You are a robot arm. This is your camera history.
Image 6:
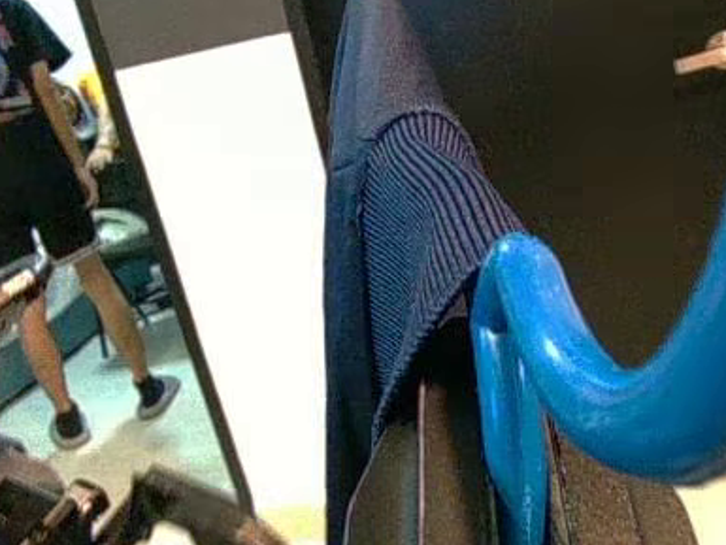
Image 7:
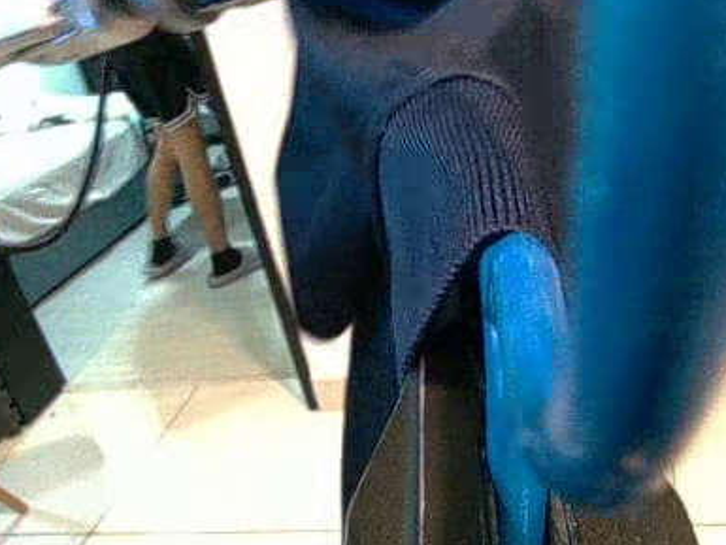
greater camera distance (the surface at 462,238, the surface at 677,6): the surface at 462,238
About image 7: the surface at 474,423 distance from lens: 7.6 cm
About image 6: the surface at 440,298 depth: 9.5 cm
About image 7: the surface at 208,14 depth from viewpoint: 27.6 cm
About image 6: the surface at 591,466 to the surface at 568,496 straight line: 0.4 cm
